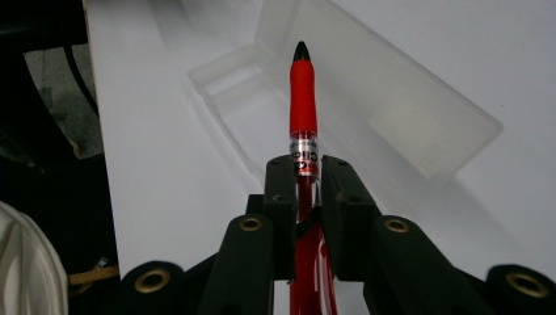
Could you check if the red pen @ x=302, y=99 is closer to the camera than 13 cm?
A) Yes B) No
A)
Determine whether the surface at x=240, y=209 is located at a distance greater than 40 cm from the camera.
A) No B) Yes
A)
Please tell me the depth of the surface at x=450, y=37 as seen from the camera.
A) 29.4 cm B) 48.8 cm
A)
Judge whether the surface at x=194, y=16 lies more than 18 cm away from the camera.
A) Yes B) No
A)
Distance of the surface at x=248, y=42 from the lens?
A) 14.6 cm B) 31.1 cm
B)
Along the viewing direction, how far away is the surface at x=479, y=265?
A) 18.1 cm B) 9.9 cm
A)
Estimate how far from the lens the surface at x=211, y=64 is.
A) 27.8 cm B) 58.4 cm C) 257.3 cm D) 122.5 cm
A)
